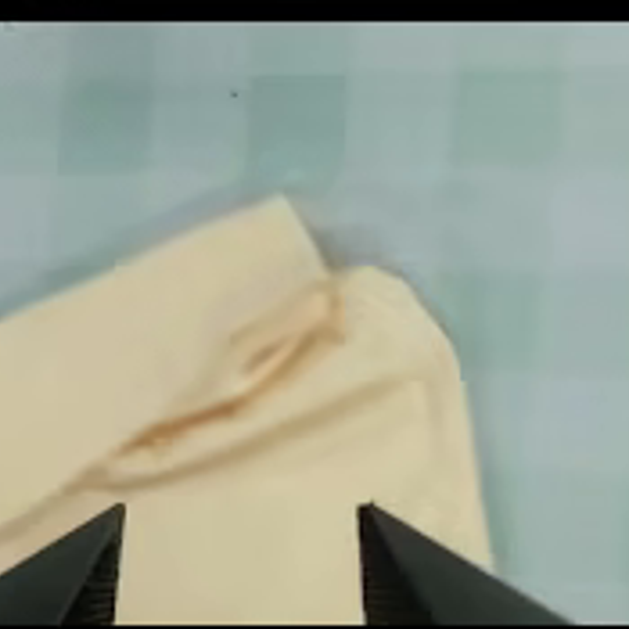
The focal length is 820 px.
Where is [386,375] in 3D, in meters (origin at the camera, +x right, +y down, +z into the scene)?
(0.027, 0.023, 0.313)

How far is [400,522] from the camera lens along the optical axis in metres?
0.182

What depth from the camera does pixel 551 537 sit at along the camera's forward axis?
30.6 centimetres

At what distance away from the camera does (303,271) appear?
317 millimetres

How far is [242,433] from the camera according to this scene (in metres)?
0.316

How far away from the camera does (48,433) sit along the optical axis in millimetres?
321

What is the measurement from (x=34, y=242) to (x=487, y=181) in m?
0.178

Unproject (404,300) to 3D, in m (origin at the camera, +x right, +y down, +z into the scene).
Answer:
(0.033, -0.005, 0.313)

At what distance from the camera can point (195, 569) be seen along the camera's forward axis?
31.7cm

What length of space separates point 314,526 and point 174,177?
0.481ft

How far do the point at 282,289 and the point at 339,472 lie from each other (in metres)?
0.074

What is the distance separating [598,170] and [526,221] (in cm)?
2.9

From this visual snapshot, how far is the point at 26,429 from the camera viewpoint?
32.2 centimetres

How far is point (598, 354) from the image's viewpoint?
12.03 inches

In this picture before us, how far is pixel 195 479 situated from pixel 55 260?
0.105 meters

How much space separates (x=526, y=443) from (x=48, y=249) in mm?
201

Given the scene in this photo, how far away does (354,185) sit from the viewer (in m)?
0.318

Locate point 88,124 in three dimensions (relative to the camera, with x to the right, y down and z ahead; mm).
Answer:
(-91, -77, 330)
